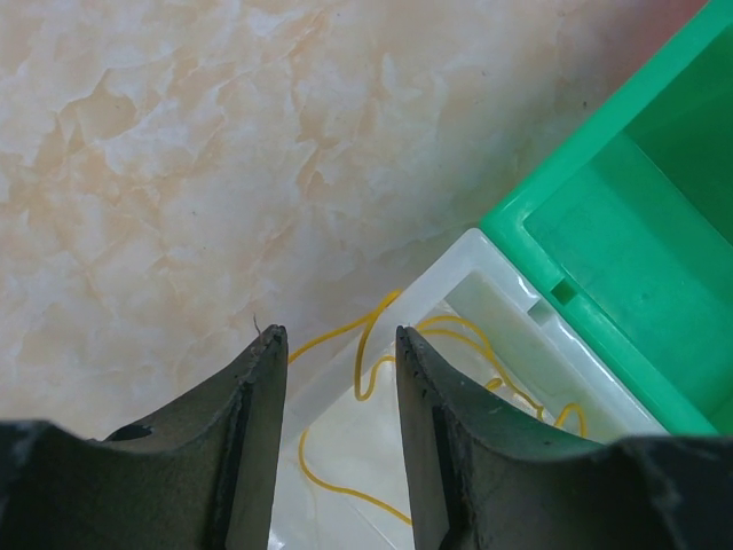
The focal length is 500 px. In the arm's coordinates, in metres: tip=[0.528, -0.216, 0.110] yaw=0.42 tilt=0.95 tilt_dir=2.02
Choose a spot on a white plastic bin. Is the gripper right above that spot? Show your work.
White plastic bin: pixel (472, 287)
Where the gripper would land: (345, 331)
Offset right in the picture ~ 0.044 m
Offset up in the picture ~ 0.017 m
Picture right, in the arm's axes = (cos(yaw), sin(yaw)) = (cos(0.42), sin(0.42)) = (0.913, 0.408)
Picture up, in the arm's axes = (-sin(yaw), cos(yaw)) = (-0.408, 0.913)
Move = offset right * picture right + offset up * picture up = 0.044 * (0.913, 0.408) + 0.017 * (-0.408, 0.913) = (0.033, 0.033) m
New position = tip + move = (0.528, -0.216) + (0.033, 0.033) = (0.561, -0.183) m
Distance to move = sqrt(0.033**2 + 0.033**2) = 0.047 m
Lined up (within 0.02 m)? 0.047 >= 0.02, so no
